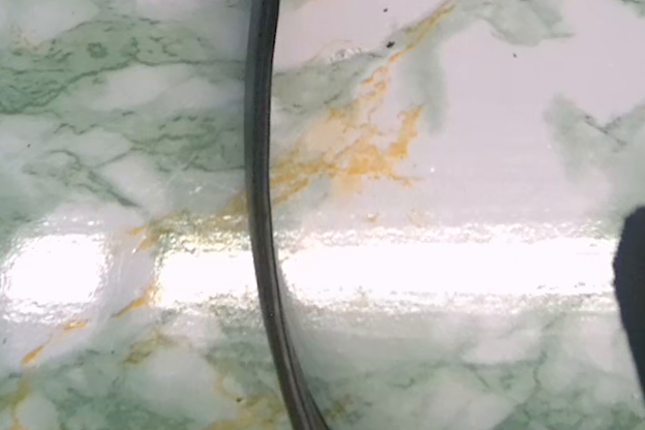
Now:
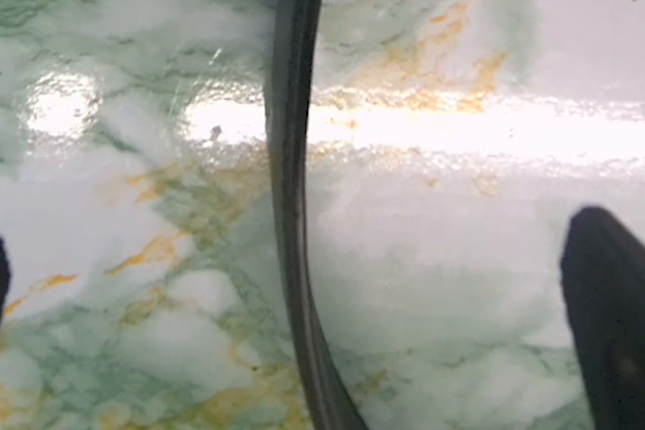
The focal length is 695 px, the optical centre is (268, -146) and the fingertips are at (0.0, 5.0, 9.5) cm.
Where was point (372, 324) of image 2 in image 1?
[335, 350]
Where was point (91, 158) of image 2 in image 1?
[101, 214]
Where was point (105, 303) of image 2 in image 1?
[112, 345]
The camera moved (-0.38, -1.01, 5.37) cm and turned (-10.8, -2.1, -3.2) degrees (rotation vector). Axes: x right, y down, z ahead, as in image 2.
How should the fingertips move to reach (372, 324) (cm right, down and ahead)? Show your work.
In image 1: (335, 350)
Lens distortion: small
With the camera's turn undone = (335, 350) rotated by (10.8, 2.1, 3.2) degrees = (331, 178)
Shift in y = 178 - 324 = -146 px
Pixels from centre = 178 - (-146) = 324 px
Depth = (focal length × move down - pixels from centre × move ahead) / shift = (695 × (-1.01) - 324 × 5.37) / (-146) = (-701.95 - 1739.88) / (-146) = -2441.83 / (-146) = 16.7 cm
Right of the camera ≈ 2.5 cm
Down from the camera ≈ 10.6 cm
Offset = (right, down, depth) - fingertips = (2.5, 10.6, 16.7) - (0.0, 5.0, 9.5) = (2.5, 5.6, 7.2) cm
If I closed now, would that point be between the fingertips? no
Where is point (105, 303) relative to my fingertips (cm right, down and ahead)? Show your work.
In image 1: (112, 345)
Lens distortion: small
With the camera's turn undone = (112, 345) rotated by (10.8, 2.1, 3.2) degrees = (132, 160)
Shift in y = 160 - 303 = -143 px
Pixels from centre = 160 - (-146) = 306 px
Depth = (focal length × move down - pixels from centre × move ahead) / shift = (695 × (-1.01) - 306 × 5.37) / (-143) = (-701.95 - 1643.22) / (-143) = -2345.17 / (-143) = 16.4 cm
Right of the camera ≈ -3.9 cm
Down from the camera ≈ 10.0 cm
Offset = (right, down, depth) - fingertips = (-3.9, 10.0, 16.4) - (0.0, 5.0, 9.5) = (-3.9, 5.0, 6.9) cm
If I closed now, would that point be between the fingertips? no
